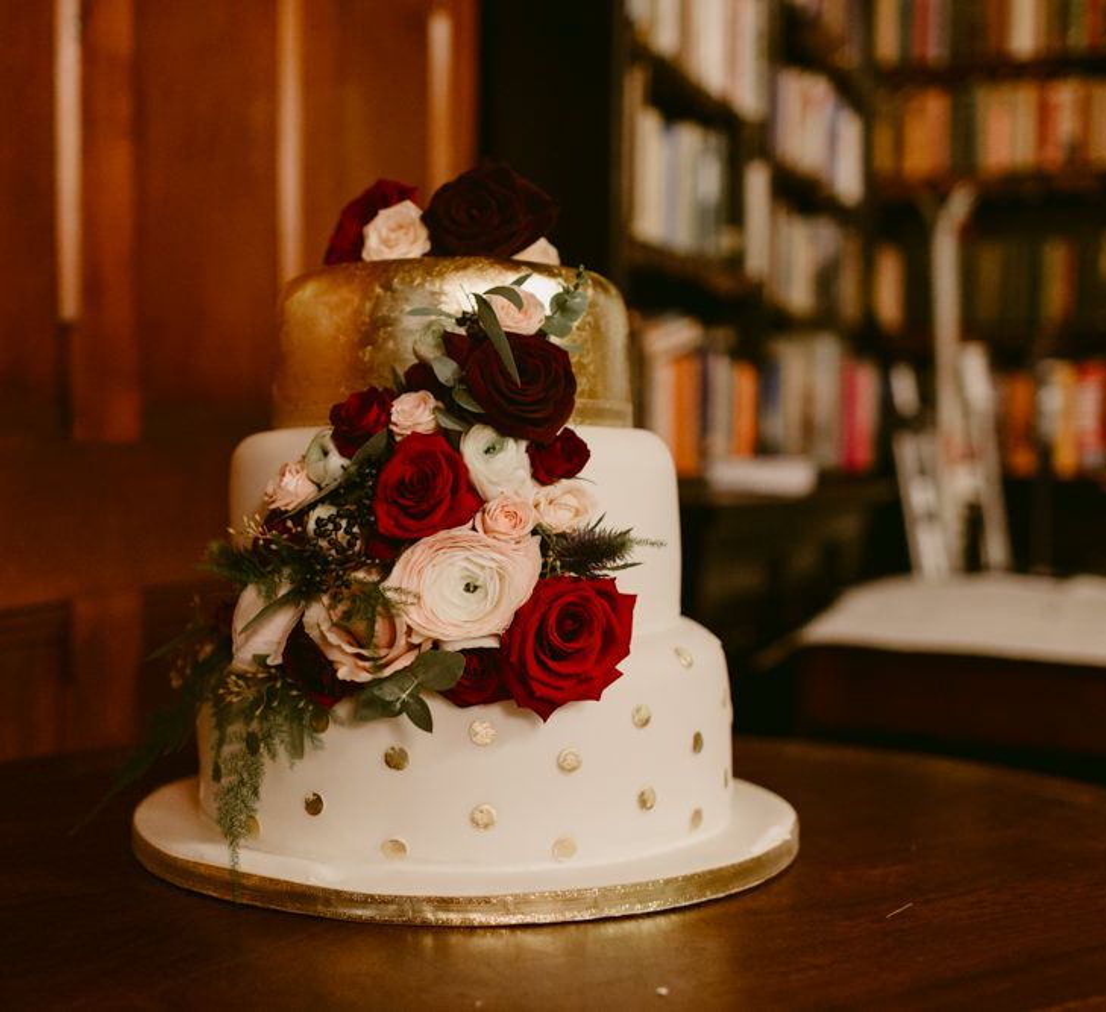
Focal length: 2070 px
Estimate how far from the lens the gold cake board at (469, 891) is. Answer: Maybe 0.955 meters.
Tell me the distance from the viewpoint to the bottom cake tier at (513, 777). Answer: The bottom cake tier at (513, 777) sits about 0.988 meters away.
Estimate how far from the lens the cake flower arrangement at (416, 524) is. Answer: About 0.958 meters from the camera.
What depth would a depth sensor at the camera report for the top cake tier at (383, 330)? Answer: 1.033 meters.
